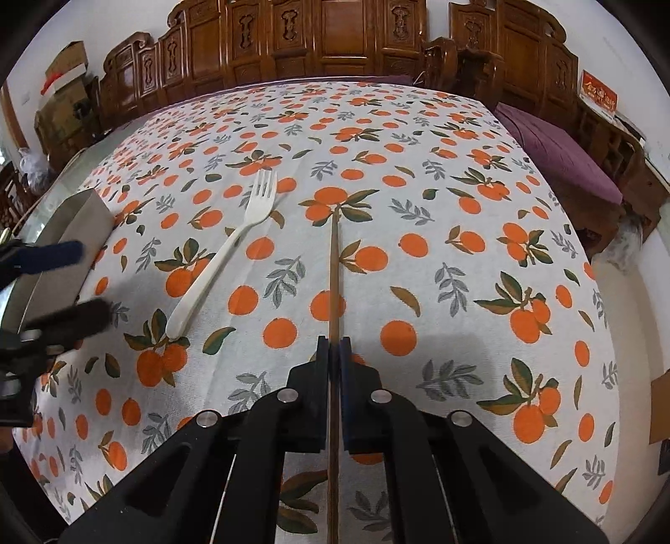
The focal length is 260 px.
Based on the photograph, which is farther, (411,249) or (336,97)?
(336,97)

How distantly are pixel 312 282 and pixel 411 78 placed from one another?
111.4 centimetres

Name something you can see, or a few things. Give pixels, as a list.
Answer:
- tray (78,221)

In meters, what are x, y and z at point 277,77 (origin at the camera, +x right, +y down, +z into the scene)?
(-0.258, -0.952, 0.894)

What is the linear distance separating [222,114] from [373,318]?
46.0cm

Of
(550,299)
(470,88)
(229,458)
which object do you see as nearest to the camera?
(229,458)

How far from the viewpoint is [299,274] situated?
0.548 ft

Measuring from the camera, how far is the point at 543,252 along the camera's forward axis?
0.169 m

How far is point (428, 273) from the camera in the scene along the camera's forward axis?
6.41 inches

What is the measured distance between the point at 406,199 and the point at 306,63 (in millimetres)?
1120

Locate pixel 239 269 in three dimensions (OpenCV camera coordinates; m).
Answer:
(-0.065, -0.009, 0.172)

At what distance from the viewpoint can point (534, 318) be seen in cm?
13.9

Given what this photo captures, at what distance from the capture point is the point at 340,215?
19.5 centimetres

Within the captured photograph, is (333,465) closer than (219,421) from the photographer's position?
No

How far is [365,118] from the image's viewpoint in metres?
0.303

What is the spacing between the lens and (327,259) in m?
0.172

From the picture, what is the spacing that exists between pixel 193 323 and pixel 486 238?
0.224 meters

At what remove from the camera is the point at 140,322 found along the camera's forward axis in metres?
0.152
